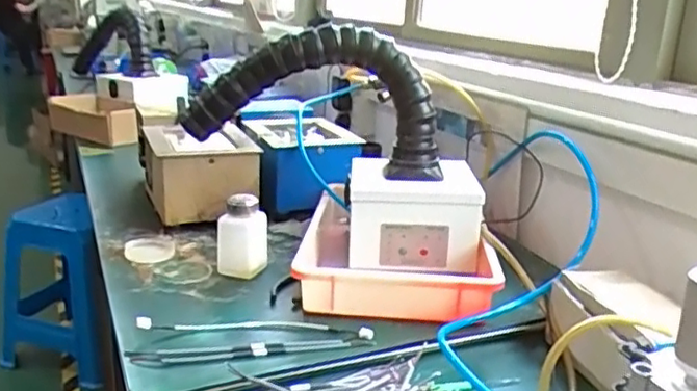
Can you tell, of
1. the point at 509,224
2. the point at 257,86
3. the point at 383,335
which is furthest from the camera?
the point at 509,224

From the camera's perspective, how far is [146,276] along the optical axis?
0.90 meters

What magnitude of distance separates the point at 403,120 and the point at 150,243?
408 millimetres

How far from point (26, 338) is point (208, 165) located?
1.27 meters

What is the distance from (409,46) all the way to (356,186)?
57.3cm

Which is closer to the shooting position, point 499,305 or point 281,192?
point 499,305

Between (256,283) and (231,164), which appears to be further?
(231,164)

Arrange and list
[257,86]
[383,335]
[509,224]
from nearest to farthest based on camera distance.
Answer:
[383,335] < [257,86] < [509,224]

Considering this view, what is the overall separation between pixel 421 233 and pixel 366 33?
10.54 inches

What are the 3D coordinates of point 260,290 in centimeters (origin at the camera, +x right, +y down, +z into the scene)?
(-11.2, 12.1, 85.7)

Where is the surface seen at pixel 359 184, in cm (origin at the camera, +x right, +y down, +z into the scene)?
(1.5, -1.5, 89.8)

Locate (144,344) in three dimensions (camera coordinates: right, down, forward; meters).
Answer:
(-0.219, 0.160, 0.720)

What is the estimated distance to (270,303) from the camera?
0.84m

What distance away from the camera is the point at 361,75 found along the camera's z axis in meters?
1.18

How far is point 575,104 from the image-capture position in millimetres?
900

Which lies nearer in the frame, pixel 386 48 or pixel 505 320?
pixel 505 320

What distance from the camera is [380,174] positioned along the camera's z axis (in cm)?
90.4

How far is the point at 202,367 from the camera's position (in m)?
0.68

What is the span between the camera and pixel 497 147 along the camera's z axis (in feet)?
3.42

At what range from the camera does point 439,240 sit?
2.891 feet

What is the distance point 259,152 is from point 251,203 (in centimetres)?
17.7

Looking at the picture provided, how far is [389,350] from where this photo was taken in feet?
2.37

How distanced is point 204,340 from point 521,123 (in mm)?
569
